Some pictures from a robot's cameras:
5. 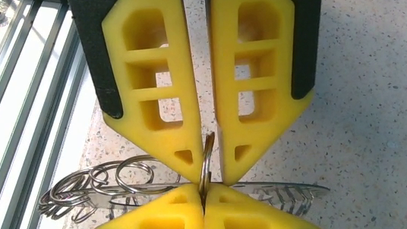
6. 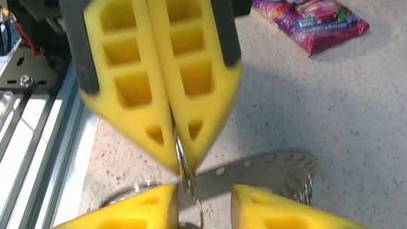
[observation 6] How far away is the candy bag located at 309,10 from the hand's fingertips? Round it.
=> 42 centimeters
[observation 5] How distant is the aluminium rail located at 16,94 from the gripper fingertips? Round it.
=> 25 centimeters
